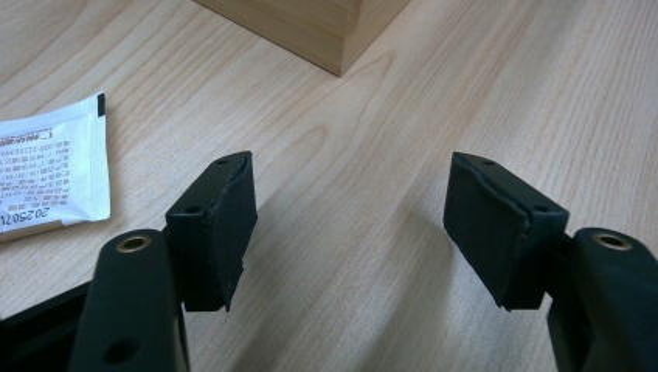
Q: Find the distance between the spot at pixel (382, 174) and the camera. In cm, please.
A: 11.5 cm
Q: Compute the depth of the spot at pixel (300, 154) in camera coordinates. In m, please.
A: 0.117 m
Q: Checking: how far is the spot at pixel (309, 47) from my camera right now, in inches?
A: 5.1 in
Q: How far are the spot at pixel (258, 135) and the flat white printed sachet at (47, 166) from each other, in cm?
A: 6.5 cm
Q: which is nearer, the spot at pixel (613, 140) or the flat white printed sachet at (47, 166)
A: the flat white printed sachet at (47, 166)
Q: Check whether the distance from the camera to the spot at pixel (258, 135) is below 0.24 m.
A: yep
